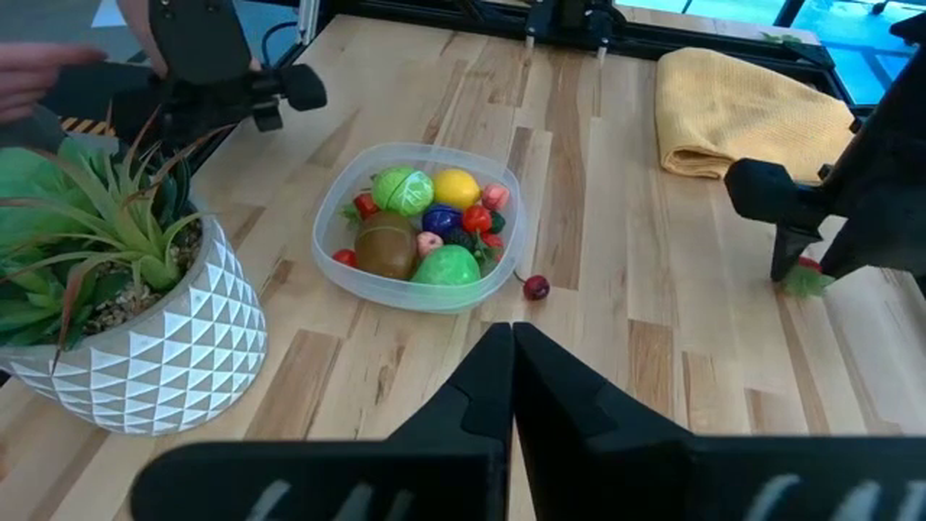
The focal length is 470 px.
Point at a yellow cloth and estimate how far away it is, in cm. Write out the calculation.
Location: (738, 113)
Edges: (656, 109), (851, 122)
Size in pixels = sqrt((851 - 656)**2 + (122 - 109)**2) = 195 px
Real size ~ 21.9 cm
Distance = focal length * real size / size in pixels = 470 * 21.9 / 195 = 52.8 cm
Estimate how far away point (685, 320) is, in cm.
39.6
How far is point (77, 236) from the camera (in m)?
0.210
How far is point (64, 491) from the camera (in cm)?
29.0
